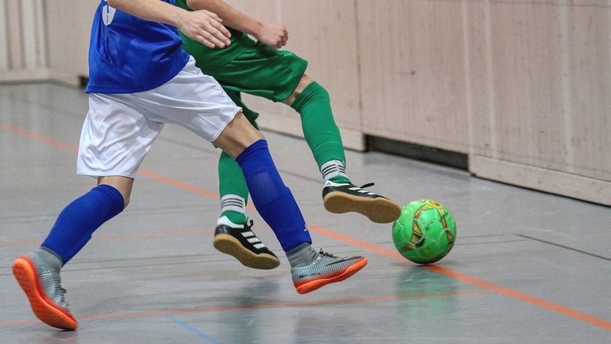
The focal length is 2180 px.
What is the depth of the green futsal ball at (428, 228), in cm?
947.7
